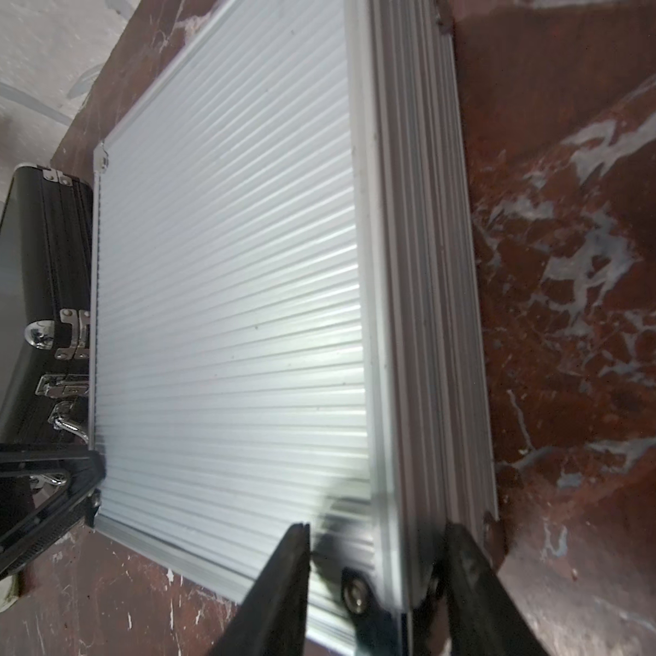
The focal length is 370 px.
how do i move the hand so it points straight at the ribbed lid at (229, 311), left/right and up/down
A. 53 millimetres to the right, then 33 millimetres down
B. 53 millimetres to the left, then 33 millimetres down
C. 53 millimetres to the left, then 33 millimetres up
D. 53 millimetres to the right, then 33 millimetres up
C
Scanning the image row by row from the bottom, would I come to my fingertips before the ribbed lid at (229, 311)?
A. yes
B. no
A
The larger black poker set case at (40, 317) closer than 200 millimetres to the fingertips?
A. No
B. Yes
A
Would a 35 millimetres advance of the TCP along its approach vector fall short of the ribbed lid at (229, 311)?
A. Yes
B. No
A
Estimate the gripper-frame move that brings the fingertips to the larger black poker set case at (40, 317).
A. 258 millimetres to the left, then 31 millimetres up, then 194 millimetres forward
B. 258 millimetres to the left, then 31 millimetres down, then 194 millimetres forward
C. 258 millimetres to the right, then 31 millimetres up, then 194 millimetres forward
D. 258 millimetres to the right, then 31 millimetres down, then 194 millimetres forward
B
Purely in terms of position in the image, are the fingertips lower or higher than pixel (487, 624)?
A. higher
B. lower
A
